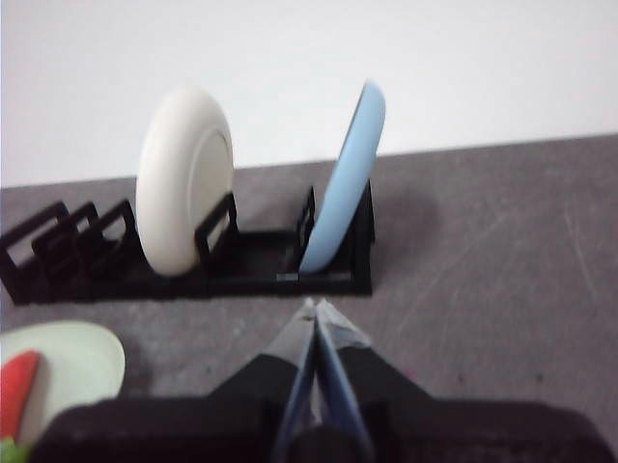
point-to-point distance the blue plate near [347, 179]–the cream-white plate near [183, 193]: 15 cm.
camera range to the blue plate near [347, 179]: 34 cm.
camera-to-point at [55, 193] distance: 84 cm.
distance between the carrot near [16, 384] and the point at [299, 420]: 35 cm.
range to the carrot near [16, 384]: 34 cm.
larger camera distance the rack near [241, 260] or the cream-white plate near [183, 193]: The rack.
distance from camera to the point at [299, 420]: 9 cm.
